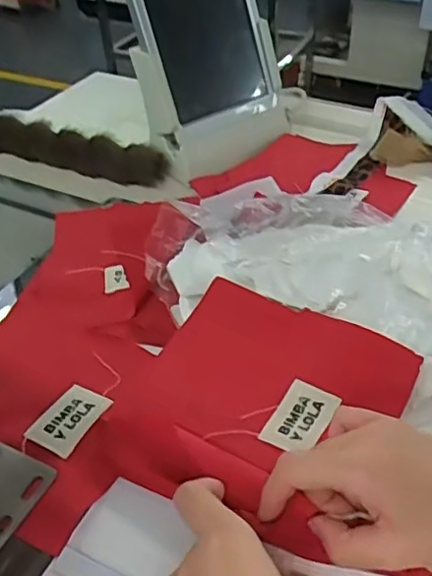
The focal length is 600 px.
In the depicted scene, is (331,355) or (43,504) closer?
(43,504)

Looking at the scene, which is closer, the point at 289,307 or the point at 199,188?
the point at 289,307

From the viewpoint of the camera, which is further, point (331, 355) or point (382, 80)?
point (382, 80)

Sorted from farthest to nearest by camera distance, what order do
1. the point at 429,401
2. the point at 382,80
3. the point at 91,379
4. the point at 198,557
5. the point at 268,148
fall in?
the point at 382,80 → the point at 268,148 → the point at 91,379 → the point at 429,401 → the point at 198,557

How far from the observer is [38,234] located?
57.5 centimetres

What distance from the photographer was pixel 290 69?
256.0 cm

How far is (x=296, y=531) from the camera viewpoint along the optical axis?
33.2cm

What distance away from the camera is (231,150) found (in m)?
0.66

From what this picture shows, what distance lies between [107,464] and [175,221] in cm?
19.1

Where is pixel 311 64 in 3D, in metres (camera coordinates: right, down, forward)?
(0.412, -0.965, 2.545)

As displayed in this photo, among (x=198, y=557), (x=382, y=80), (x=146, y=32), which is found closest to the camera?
(x=198, y=557)

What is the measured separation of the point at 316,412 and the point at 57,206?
13.99 inches

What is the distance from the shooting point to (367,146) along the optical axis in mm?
708

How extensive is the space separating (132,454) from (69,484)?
0.04m

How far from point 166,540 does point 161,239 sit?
225 mm

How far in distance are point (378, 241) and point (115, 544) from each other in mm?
279

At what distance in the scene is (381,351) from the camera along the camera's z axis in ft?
1.30

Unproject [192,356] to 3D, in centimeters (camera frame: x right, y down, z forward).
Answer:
(-1.7, 5.0, 44.0)

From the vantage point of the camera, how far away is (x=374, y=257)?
0.46 m

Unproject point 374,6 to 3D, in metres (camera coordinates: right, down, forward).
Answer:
(0.621, -1.105, 2.292)

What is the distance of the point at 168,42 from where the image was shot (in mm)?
584

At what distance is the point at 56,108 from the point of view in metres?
0.83

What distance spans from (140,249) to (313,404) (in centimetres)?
18.6
